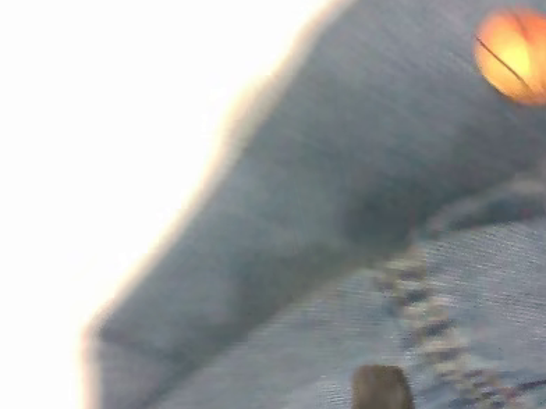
Looking at this photo, what's the depth of pixel 41,57? In cm, please. Answer in JSON.
Answer:
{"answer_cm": 29.0}
Looking at this photo, what's the depth of pixel 49,9? In cm, please. Answer in JSON.
Answer:
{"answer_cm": 29.0}
Looking at this photo, what's the depth of pixel 53,57? In cm, please. Answer in JSON.
Answer:
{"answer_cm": 29.0}
Looking at this photo, what's the depth of pixel 2,10? In cm, please. Answer in JSON.
Answer:
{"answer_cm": 29.1}
Looking at this photo, what's the depth of pixel 20,367? In cm, please. Answer in JSON.
Answer:
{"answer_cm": 29.0}
need distance pixel 41,57 to pixel 49,9
In cm, please. Answer in JSON.
Answer:
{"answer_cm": 1.6}
